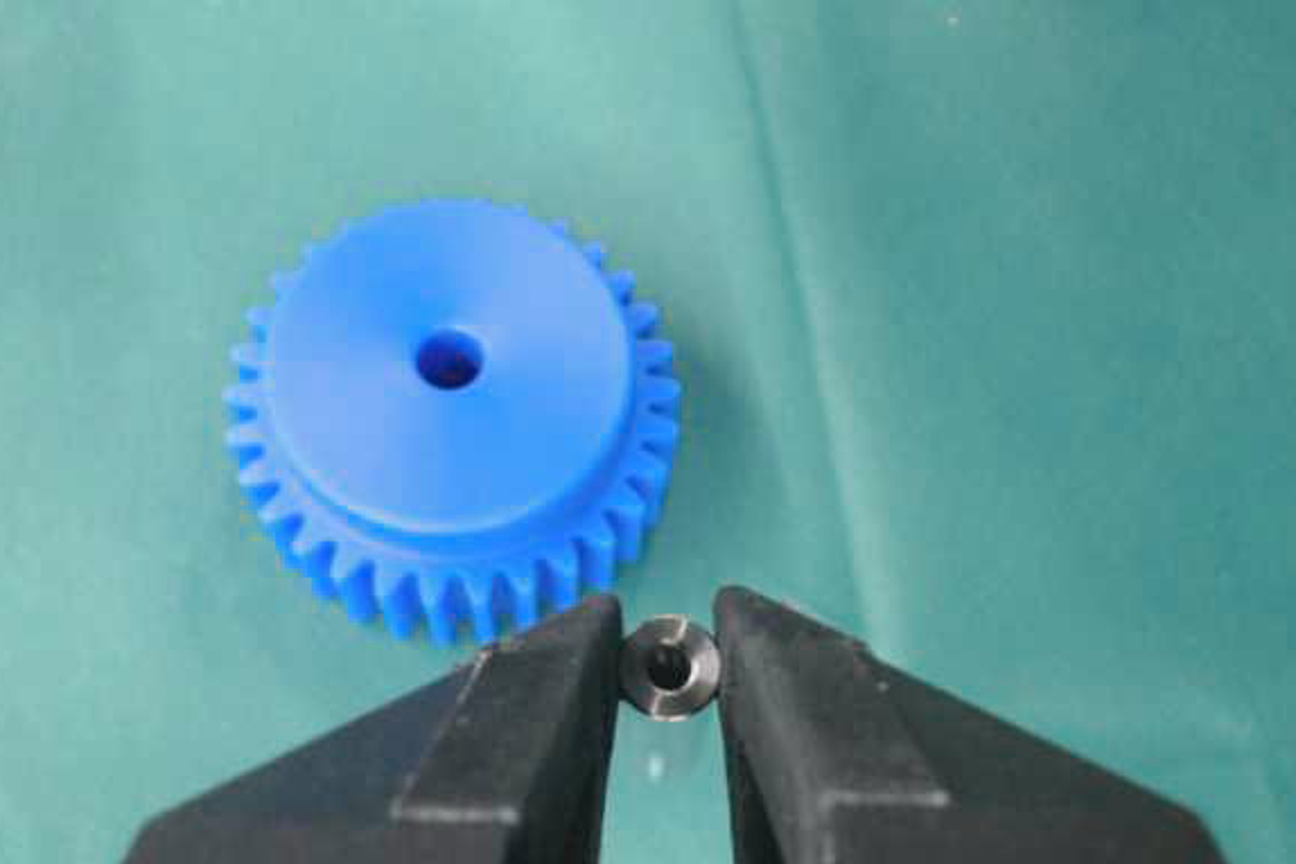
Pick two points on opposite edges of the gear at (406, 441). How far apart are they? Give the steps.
True size ≈ 8.9 cm
Edges: (258, 516), (657, 316)
Size in the image = √((657 - 258)² + (516 - 316)²) = 446 px
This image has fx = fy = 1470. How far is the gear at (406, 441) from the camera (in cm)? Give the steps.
Depth = focal length · true size / size in the image = 1470 · 8.9 / 446 = 29.3 cm
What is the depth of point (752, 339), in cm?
33.1
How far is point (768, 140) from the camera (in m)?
0.346
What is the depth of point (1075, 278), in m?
0.341
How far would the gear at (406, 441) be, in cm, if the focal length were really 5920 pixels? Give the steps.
Depth = focal length · true size / size in the image = 5920 · 8.9 / 446 = 118.1 cm
